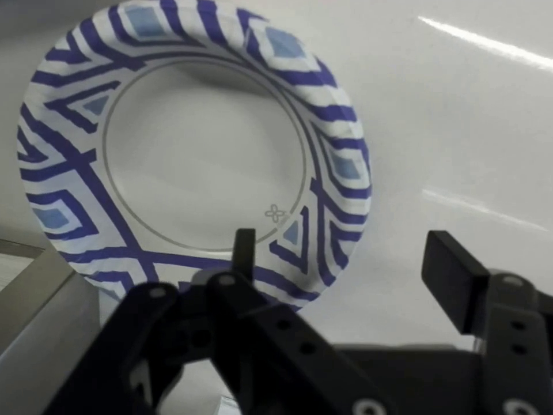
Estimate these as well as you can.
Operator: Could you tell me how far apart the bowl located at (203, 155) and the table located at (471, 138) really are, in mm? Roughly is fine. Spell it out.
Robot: One hundred twenty-three millimetres
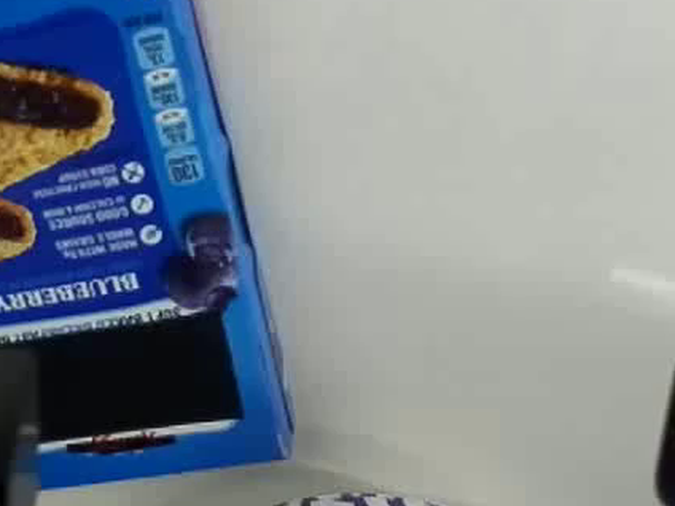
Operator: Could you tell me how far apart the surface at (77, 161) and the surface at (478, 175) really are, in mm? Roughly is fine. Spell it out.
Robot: One hundred thirty-seven millimetres
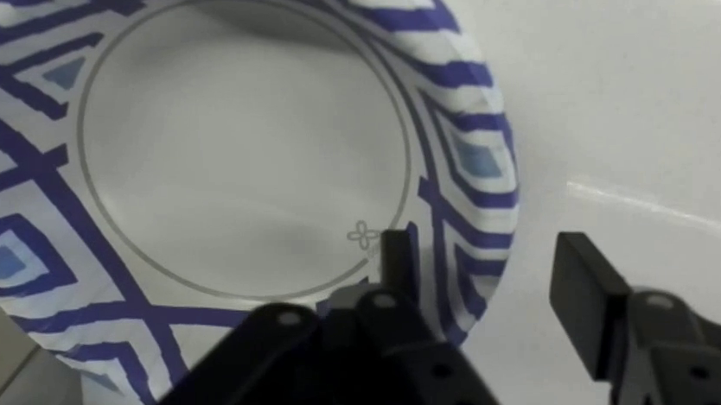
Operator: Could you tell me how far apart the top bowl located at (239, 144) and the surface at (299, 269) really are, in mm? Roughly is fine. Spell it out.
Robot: Forty-eight millimetres
